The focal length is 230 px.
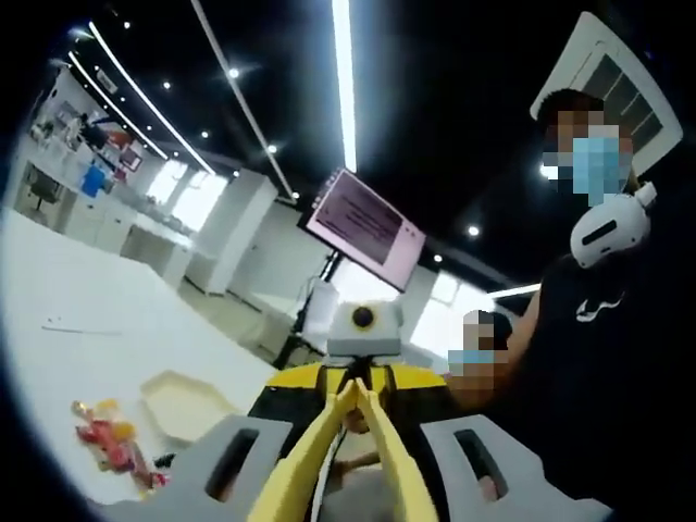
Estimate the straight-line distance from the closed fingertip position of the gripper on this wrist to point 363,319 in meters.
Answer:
0.112

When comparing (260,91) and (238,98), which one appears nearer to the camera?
(238,98)

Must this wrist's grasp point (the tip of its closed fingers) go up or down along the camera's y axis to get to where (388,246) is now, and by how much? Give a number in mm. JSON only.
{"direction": "up", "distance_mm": 140}

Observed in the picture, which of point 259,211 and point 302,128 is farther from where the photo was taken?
point 259,211

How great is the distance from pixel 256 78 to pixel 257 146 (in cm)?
161.7

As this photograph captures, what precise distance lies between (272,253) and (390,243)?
4236mm

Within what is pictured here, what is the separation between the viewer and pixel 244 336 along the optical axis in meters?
2.799

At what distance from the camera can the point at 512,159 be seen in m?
1.818

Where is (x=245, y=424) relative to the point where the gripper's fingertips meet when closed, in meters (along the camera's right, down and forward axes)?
(-0.033, 0.001, -0.069)

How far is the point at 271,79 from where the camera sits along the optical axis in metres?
1.973

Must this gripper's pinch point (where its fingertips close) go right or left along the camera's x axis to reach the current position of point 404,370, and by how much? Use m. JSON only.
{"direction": "right", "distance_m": 0.025}

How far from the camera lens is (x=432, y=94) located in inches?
63.53

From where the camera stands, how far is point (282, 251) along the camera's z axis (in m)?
4.838

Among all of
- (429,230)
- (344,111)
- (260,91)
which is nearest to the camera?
(344,111)

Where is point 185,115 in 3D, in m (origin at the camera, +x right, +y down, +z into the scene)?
(-3.442, -3.026, 2.923)

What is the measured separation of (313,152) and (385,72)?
1.864 m

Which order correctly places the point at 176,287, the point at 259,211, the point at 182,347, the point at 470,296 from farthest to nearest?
1. the point at 470,296
2. the point at 259,211
3. the point at 176,287
4. the point at 182,347

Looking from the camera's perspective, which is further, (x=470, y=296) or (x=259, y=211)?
(x=470, y=296)

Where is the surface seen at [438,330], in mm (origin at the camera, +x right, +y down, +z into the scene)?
(1772, 1375, 4551)

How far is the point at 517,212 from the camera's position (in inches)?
95.91

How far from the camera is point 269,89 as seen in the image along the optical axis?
213.9cm

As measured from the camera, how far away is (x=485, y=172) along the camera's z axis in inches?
85.88

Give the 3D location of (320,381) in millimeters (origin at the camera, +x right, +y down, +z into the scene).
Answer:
(-15, 51, 91)

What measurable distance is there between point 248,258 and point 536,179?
5336 mm

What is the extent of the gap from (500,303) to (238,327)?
5434mm

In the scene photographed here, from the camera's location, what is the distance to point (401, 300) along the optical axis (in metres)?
4.751

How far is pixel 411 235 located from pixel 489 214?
2.320 meters
